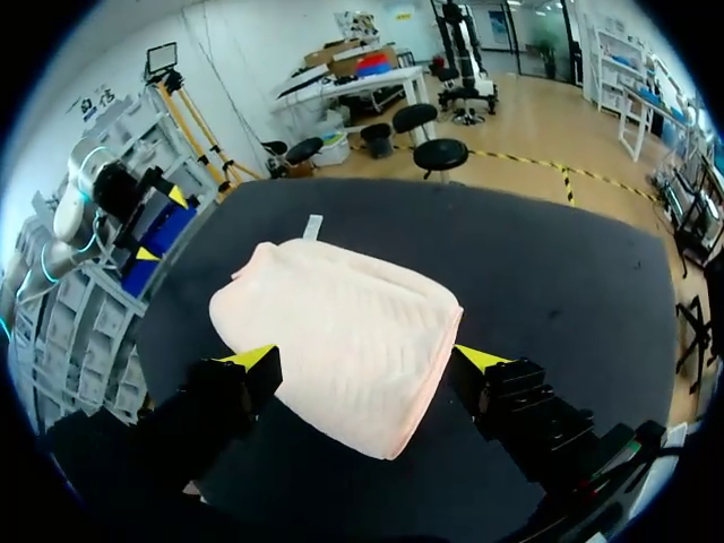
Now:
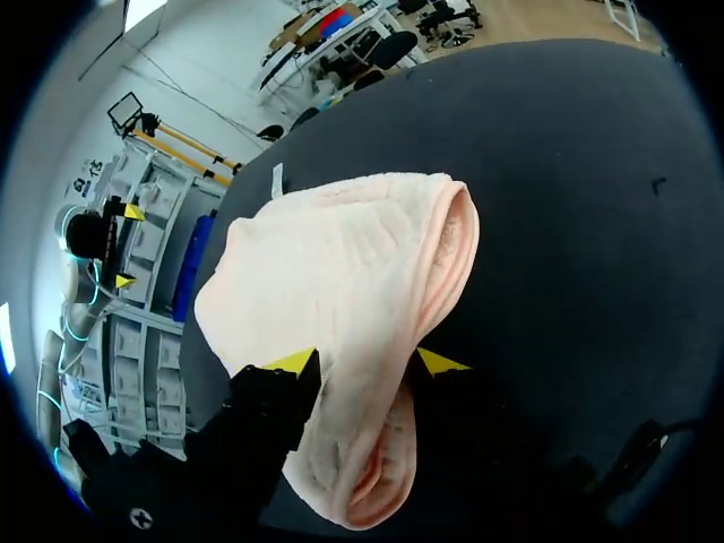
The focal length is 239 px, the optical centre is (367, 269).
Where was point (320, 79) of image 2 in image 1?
[332, 109]
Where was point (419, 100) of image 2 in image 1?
[439, 218]
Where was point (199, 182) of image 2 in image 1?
[190, 163]
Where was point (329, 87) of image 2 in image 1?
[337, 121]
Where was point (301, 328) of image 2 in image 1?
[347, 349]
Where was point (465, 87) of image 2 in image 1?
[472, 223]
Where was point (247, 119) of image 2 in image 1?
[255, 120]
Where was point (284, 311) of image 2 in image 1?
[332, 336]
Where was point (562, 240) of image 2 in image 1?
[494, 332]
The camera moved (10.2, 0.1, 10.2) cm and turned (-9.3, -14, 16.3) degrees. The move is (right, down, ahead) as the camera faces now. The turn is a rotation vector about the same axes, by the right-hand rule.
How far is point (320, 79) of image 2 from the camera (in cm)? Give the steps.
In image 1: (332, 109)
Lens distortion: too large to triangulate
Depth by eye ≈ 207.4 cm
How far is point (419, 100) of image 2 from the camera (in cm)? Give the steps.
In image 1: (439, 218)
Lens distortion: too large to triangulate
Depth by eye ≈ 18.8 cm
